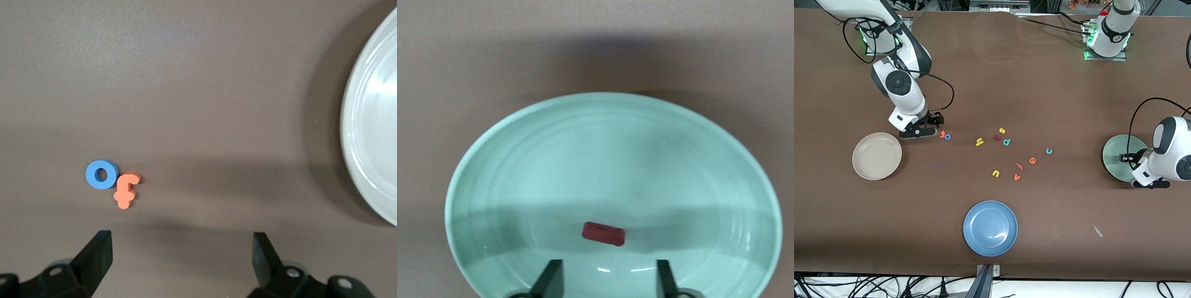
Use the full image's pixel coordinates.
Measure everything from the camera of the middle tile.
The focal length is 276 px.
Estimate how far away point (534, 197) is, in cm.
17.1
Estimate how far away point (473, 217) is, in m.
0.166
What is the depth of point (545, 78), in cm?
14.5
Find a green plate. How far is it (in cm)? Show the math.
Position in the image: (503, 152)
Endpoints: (445, 214), (781, 214)
Size in the image = 781 - 445 = 336 px
Real size ≈ 18.8 cm
Distance = focal length × real size / size in the image = 276 × 18.8 / 336 = 15.4 cm
